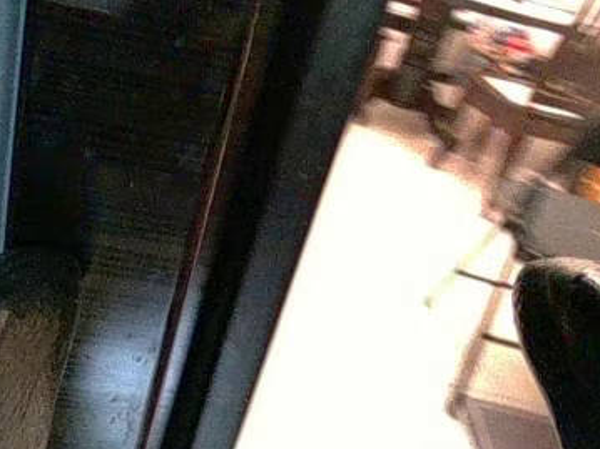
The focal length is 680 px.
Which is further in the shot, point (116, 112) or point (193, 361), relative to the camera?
point (193, 361)

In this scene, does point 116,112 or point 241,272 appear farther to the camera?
point 241,272

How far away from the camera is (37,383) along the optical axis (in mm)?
76

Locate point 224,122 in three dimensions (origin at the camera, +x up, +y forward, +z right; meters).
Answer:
(0.015, 0.096, -0.011)

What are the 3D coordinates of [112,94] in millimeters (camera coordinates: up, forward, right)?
(18, 89, -26)

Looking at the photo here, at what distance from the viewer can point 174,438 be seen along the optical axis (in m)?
0.128

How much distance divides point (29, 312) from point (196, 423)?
62 mm

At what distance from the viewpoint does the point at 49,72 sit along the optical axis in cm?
8.6

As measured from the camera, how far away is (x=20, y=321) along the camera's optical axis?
0.071 meters

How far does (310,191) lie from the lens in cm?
10.6

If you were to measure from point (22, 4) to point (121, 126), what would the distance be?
20mm

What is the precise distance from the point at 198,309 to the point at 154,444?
35 millimetres

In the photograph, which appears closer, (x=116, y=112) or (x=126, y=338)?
(x=116, y=112)

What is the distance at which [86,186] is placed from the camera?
0.095m

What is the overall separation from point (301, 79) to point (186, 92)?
17 mm

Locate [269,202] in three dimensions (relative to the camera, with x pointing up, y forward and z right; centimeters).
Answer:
(0.3, 10.5, -0.5)

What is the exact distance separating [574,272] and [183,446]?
7.9 centimetres

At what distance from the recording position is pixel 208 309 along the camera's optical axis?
0.115m

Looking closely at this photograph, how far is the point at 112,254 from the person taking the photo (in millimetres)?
102

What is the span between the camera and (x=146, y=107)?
9.1cm

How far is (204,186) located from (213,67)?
0.060 ft
